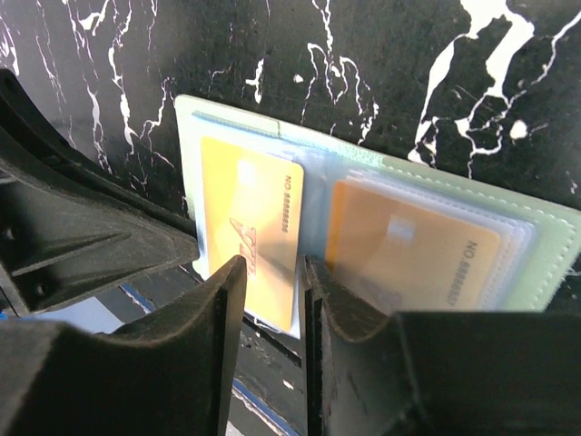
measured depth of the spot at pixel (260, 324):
20 centimetres
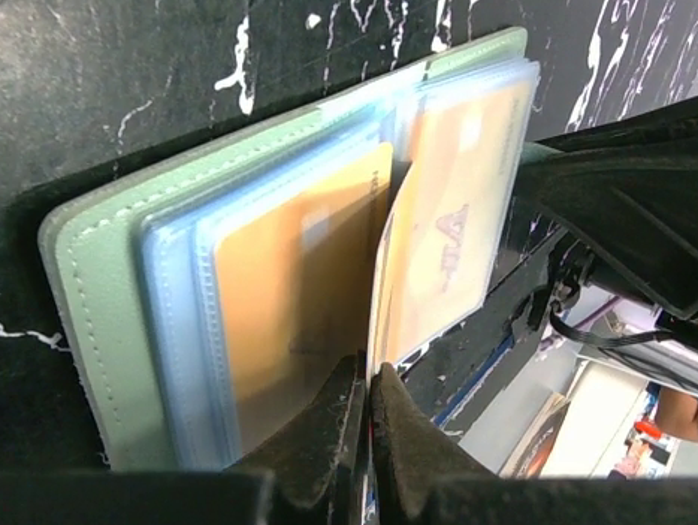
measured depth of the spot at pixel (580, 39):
24 centimetres
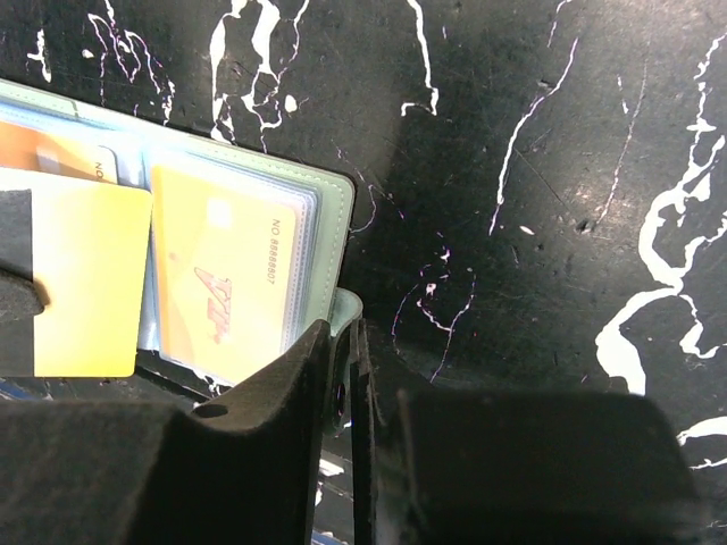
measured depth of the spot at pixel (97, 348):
18 centimetres
